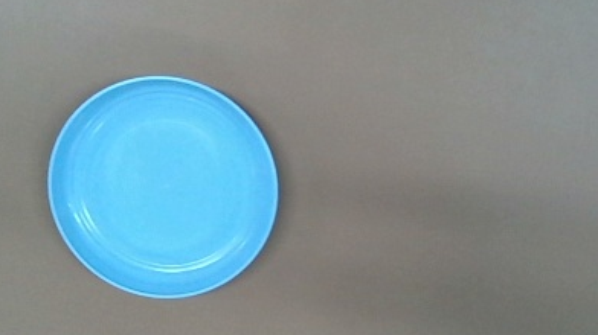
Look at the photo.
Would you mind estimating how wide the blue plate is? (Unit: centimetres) roughly 19.7 centimetres
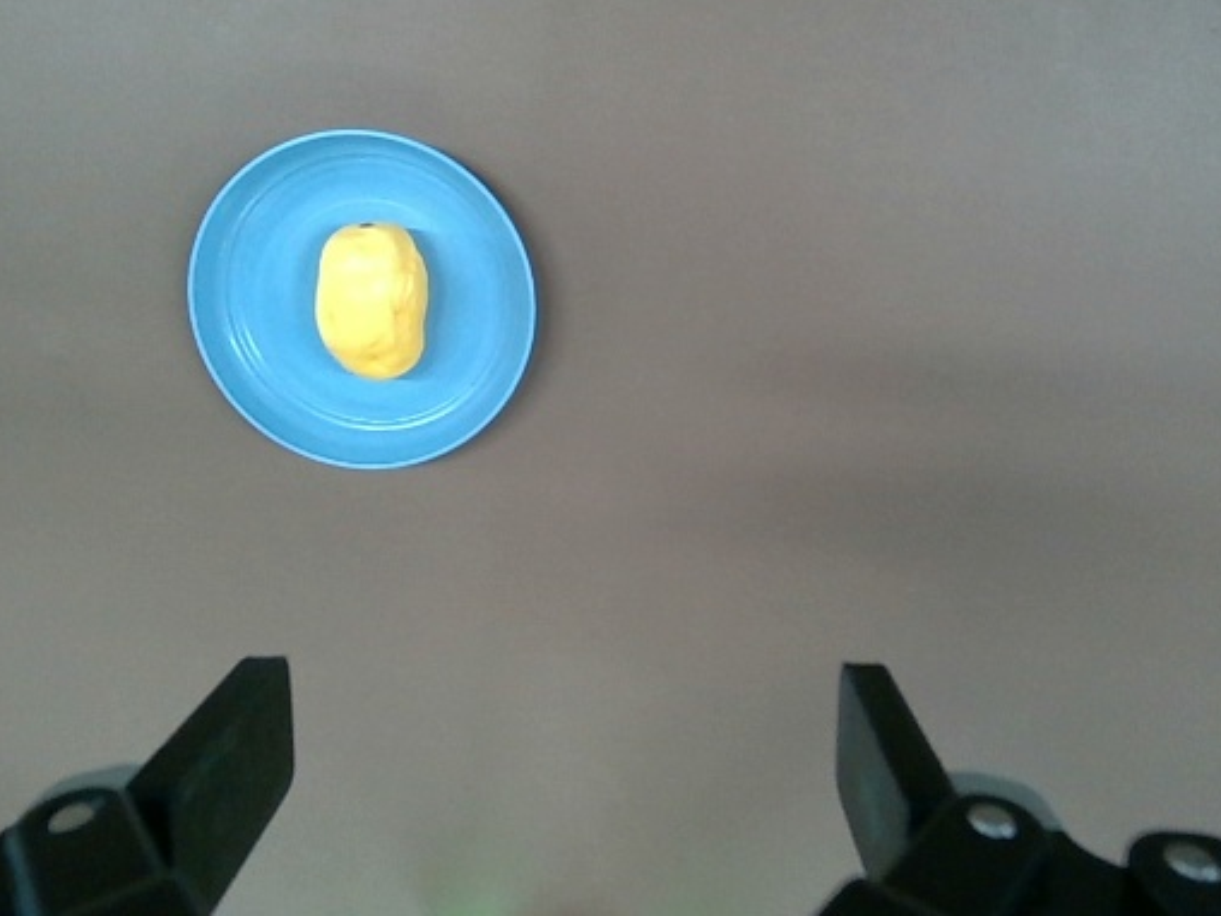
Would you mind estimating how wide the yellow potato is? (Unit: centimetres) roughly 5.9 centimetres
